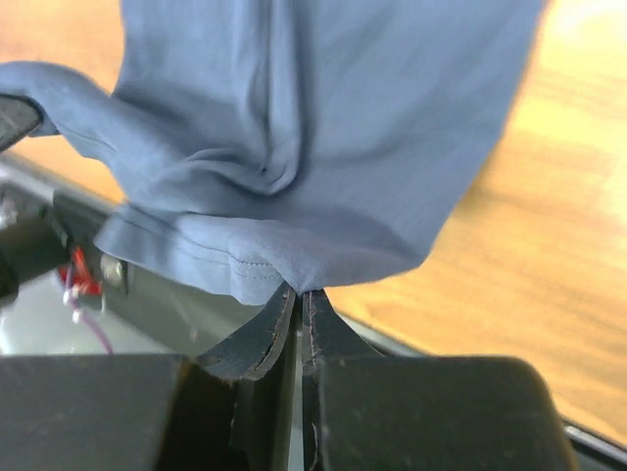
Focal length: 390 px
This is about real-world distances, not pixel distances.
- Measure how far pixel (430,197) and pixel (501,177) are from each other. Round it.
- 3 cm
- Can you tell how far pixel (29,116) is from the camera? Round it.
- 19 cm
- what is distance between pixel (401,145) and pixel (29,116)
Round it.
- 18 cm
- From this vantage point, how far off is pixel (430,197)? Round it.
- 19 cm
